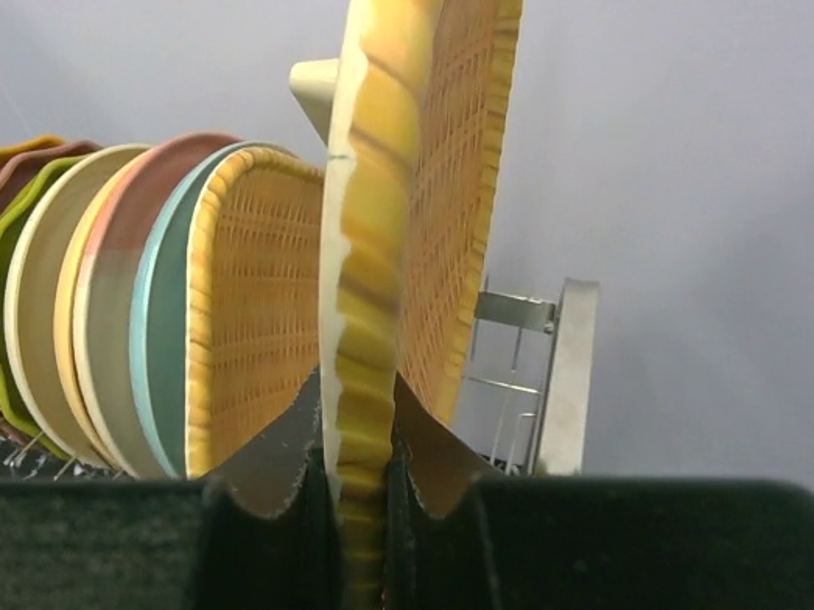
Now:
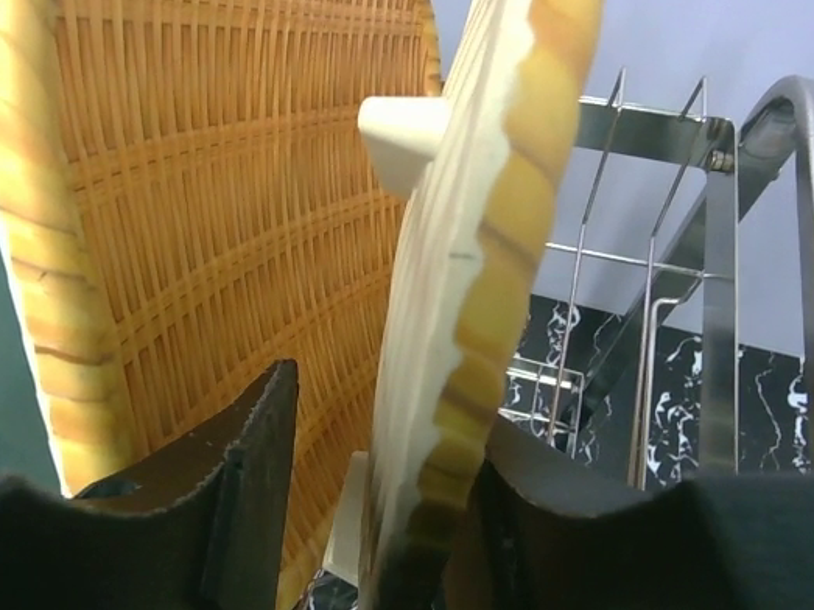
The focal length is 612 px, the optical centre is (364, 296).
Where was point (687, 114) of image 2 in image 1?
[530, 299]
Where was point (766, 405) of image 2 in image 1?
hidden
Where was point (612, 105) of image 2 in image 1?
[485, 291]
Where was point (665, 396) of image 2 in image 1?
hidden
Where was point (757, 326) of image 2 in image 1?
hidden
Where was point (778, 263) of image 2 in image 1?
[656, 428]
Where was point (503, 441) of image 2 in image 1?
on the gripper
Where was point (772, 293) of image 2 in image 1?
[659, 454]
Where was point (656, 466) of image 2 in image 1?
hidden
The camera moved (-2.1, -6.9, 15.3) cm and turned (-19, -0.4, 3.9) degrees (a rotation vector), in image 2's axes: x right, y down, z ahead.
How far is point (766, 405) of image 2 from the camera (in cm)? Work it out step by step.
In image 1: hidden, so can't triangulate
Depth ≈ 55.1 cm
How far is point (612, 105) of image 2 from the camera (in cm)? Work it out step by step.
In image 1: (485, 291)
Lens distortion: small
Corrected for the turn = (485, 291) rotated by (19, 0.4, -3.9) degrees = (489, 70)
Disparity in x = 489 - 612 = -123 px
Pixels from centre = 489 - 364 = 125 px
Depth = (focal length * move right - pixels from centre * move ahead) / disparity = (612 * (-2.1) - 125 * 15.3) / (-123) = (-1285.2 - 1912.5) / (-123) = -3197.7 / (-123) = 26.0 cm
